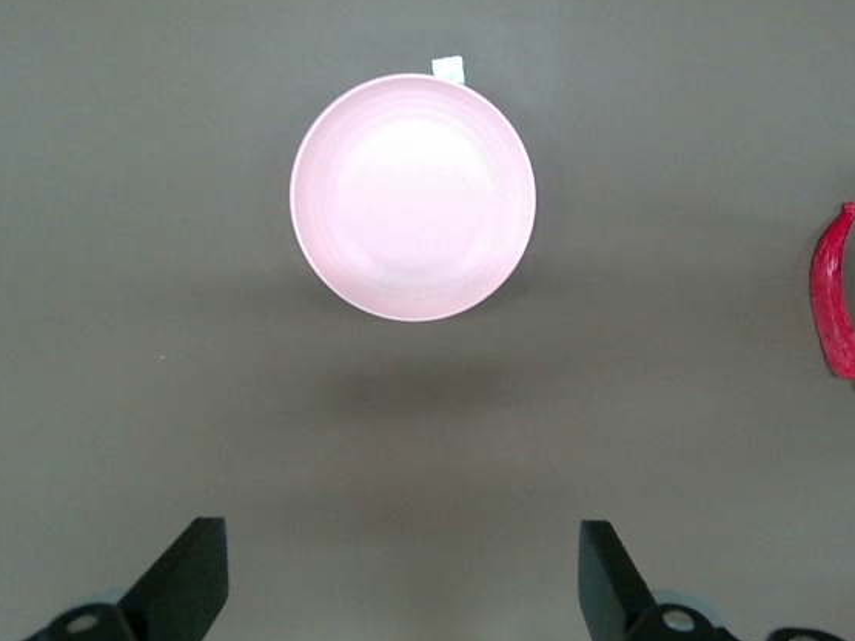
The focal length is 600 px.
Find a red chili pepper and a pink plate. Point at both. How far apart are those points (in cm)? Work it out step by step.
Red chili pepper: pixel (849, 361), depth: about 53.6 cm
Pink plate: pixel (415, 193), depth: about 50.1 cm
Difference in the image plane: about 41.7 cm
Depth difference = 53.6 - 50.1 = 3.5 cm
Total distance = sqrt(difference in the image plane^2 + depth difference^2) = sqrt(41.7^2 + 3.5^2) = 41.8 cm
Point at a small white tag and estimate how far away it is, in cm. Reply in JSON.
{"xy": [449, 68], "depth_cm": 48.3}
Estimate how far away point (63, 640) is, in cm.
9.9
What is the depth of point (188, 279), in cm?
51.8
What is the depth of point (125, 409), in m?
0.55
